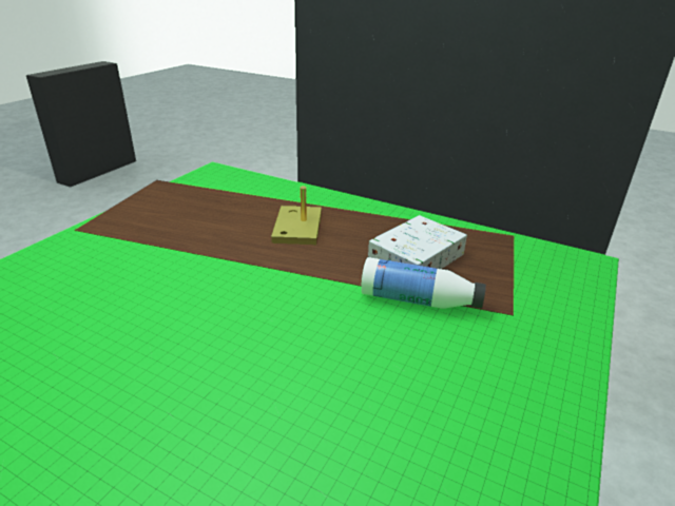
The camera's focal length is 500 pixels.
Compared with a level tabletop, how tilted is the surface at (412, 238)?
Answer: Approximately 0°.
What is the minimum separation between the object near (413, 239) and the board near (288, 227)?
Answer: Approximately 3 in.
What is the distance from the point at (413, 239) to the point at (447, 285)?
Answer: Approximately 5 in.
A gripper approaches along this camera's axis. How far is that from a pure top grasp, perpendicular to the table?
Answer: Approximately 59°.
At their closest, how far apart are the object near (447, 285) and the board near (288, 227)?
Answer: Approximately 5 in.
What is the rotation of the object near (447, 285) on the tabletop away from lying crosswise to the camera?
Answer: Approximately 16°.
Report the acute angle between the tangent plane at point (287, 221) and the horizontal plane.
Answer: Approximately 0°.
